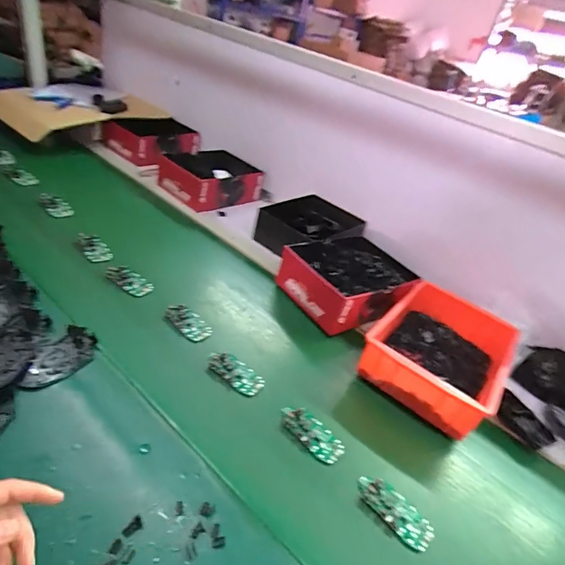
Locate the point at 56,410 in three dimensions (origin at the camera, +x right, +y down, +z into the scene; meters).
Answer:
(-0.298, 0.169, 0.514)

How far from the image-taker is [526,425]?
656 millimetres

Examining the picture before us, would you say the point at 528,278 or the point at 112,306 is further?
the point at 528,278

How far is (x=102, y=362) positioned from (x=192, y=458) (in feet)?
0.694

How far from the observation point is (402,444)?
600mm

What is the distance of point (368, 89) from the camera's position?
1015 mm

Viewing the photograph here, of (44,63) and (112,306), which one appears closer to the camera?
(112,306)

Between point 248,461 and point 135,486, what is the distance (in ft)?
0.488

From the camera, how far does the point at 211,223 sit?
1082 mm

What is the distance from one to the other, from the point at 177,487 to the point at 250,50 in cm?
107.2

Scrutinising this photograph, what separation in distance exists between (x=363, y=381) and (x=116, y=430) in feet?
1.304

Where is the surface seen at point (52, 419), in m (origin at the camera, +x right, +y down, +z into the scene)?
(-0.297, 0.176, 0.503)

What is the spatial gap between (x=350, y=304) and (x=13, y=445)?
0.528 m

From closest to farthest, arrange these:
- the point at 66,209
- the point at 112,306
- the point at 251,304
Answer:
the point at 112,306
the point at 251,304
the point at 66,209

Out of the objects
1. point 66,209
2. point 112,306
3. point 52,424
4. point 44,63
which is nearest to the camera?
point 52,424

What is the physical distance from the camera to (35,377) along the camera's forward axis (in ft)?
1.765

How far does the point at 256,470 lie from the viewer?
53.0cm

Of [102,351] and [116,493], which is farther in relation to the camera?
[102,351]

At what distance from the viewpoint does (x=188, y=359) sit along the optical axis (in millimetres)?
643

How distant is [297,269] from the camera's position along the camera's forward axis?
0.799 m

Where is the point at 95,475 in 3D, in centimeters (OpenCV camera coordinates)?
(-22.1, 22.8, 46.0)

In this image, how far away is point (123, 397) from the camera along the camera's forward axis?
1.815 feet

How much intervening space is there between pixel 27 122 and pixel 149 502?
3.812 feet
